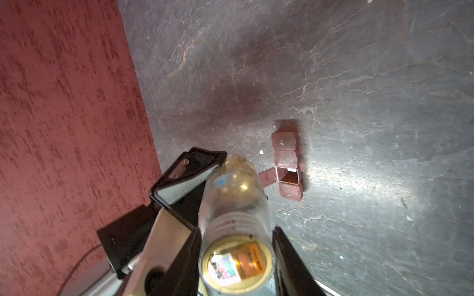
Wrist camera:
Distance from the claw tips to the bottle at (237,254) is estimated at 13 millimeters.
